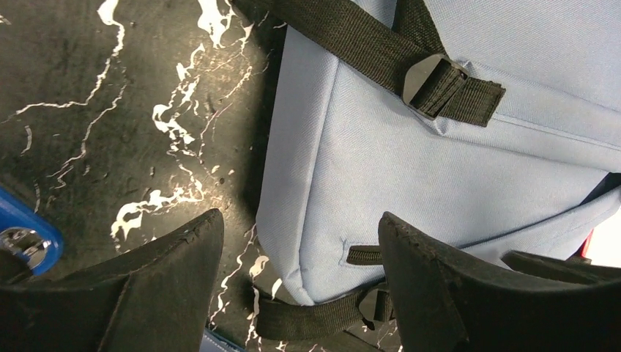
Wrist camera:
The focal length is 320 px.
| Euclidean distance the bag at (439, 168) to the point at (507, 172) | 7 cm |
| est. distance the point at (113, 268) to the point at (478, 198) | 25 cm |
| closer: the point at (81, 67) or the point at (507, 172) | the point at (81, 67) |
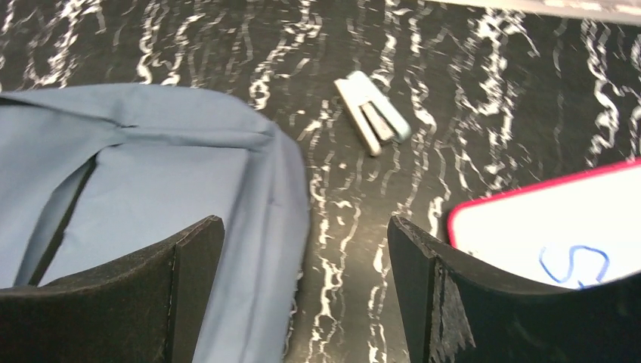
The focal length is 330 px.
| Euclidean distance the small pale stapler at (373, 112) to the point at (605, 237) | 25 cm |
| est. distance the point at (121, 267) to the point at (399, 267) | 9 cm |
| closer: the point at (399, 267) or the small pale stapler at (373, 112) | the point at (399, 267) |
